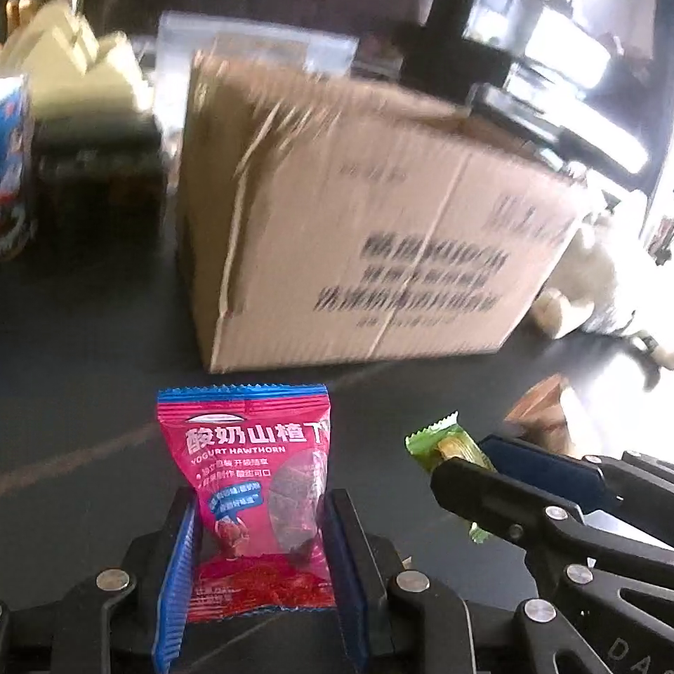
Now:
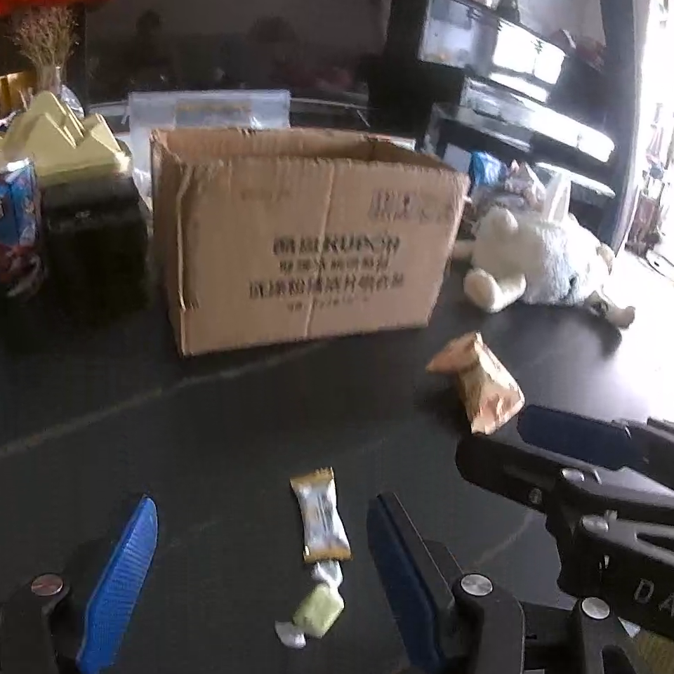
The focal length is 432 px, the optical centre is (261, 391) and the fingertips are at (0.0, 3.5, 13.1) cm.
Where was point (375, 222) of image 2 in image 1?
[490, 232]
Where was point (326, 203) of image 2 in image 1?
[443, 200]
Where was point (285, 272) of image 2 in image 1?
[369, 280]
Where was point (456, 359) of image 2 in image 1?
[541, 410]
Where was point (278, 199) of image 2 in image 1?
[387, 183]
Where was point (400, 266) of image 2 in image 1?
[497, 287]
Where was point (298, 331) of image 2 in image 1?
[360, 352]
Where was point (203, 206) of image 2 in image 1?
[280, 175]
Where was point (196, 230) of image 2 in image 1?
[264, 210]
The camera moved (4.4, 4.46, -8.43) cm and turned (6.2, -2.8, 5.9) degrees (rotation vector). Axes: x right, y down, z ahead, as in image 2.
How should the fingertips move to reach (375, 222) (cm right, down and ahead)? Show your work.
Same point in image 1: (490, 232)
Lens distortion: too large to triangulate
Depth ≈ 29.1 cm
Right of the camera ≈ 8.4 cm
Down from the camera ≈ -12.3 cm
Offset = (right, down, depth) − fingertips = (8.4, -12.3, 29.1) − (0.0, 3.5, 13.1) = (8.4, -15.8, 16.0) cm
Between the fingers? no
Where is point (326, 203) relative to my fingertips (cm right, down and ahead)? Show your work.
Same point in image 1: (443, 200)
Lens distortion: too large to triangulate
Depth ≈ 26.9 cm
Right of the camera ≈ 4.3 cm
Down from the camera ≈ -12.6 cm
Offset = (right, down, depth) − fingertips = (4.3, -12.6, 26.9) − (0.0, 3.5, 13.1) = (4.3, -16.1, 13.8) cm
Between the fingers? no
